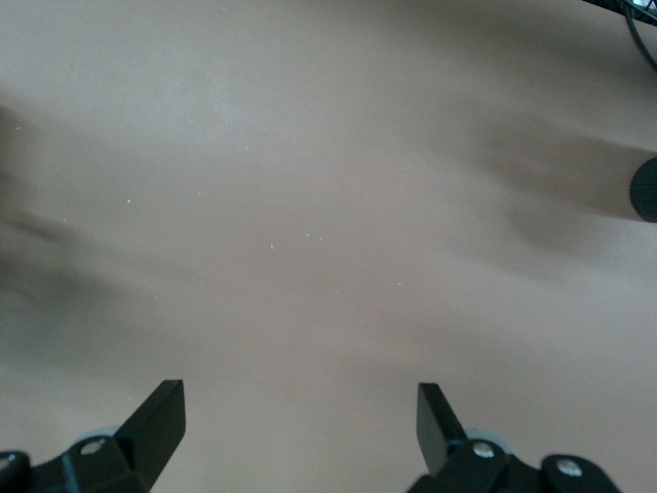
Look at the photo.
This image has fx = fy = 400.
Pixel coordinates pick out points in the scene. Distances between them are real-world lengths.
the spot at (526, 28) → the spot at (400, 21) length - 6.5 inches
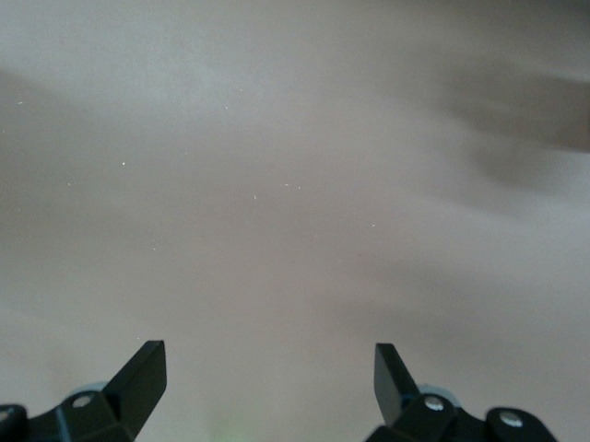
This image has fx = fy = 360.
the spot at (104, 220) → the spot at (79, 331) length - 8.6 inches
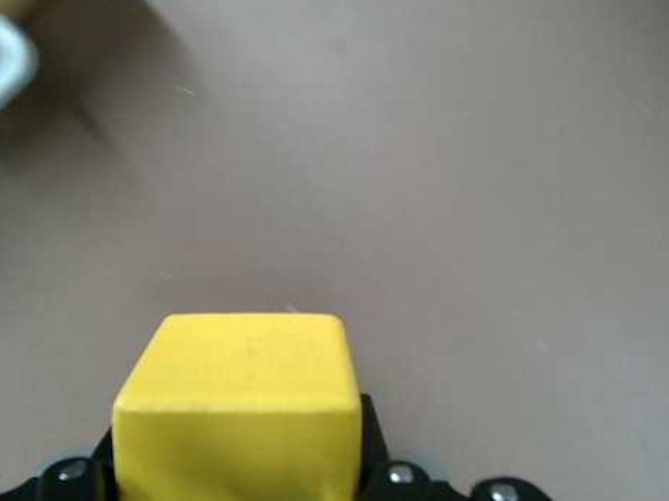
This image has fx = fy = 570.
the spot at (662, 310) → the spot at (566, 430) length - 4.5 inches
